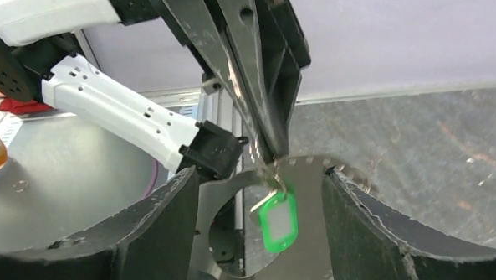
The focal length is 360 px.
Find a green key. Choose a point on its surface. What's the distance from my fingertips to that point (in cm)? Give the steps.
Where the fingertips would meet: pixel (259, 174), depth ≈ 15.0 cm
Green key: pixel (278, 210), depth ≈ 19.1 cm
Ahead = object depth - fingertip depth = 19.1 - 15.0 = 4.1 cm
Right of the fingertips ≈ 1.0 cm
Down from the fingertips ≈ 2.3 cm
Straight-line distance = √(ahead² + right² + down²) = √(4.1² + 1.0² + 2.3²) = 4.8 cm
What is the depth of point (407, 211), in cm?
54.1
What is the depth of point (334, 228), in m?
0.12
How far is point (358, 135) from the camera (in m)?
0.66
